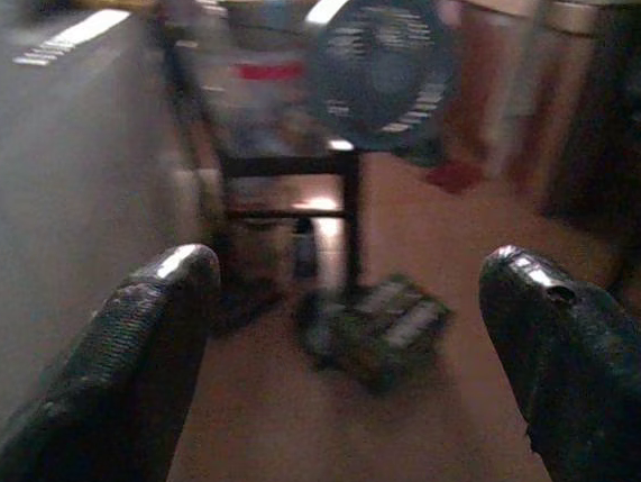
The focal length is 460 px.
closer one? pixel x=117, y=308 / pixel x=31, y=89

pixel x=117, y=308

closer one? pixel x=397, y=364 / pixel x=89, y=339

pixel x=89, y=339

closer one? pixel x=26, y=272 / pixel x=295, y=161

pixel x=26, y=272

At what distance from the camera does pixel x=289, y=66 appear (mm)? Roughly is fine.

920 mm

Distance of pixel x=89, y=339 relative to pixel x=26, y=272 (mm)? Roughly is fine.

366 mm

